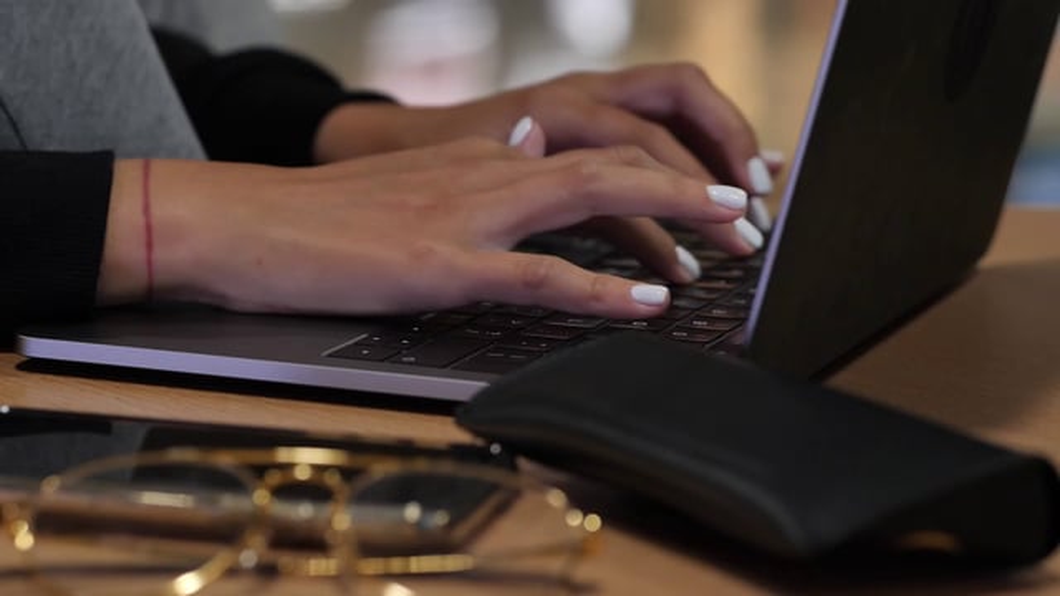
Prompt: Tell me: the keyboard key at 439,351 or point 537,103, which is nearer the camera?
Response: the keyboard key at 439,351

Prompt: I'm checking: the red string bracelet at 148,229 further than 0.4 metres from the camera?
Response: yes

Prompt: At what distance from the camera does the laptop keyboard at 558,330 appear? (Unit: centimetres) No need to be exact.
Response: about 78 centimetres

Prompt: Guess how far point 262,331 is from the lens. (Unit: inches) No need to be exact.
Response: about 30 inches

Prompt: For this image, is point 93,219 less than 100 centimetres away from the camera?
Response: yes

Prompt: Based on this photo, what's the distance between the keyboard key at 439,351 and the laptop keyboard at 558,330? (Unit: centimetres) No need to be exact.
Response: about 5 centimetres

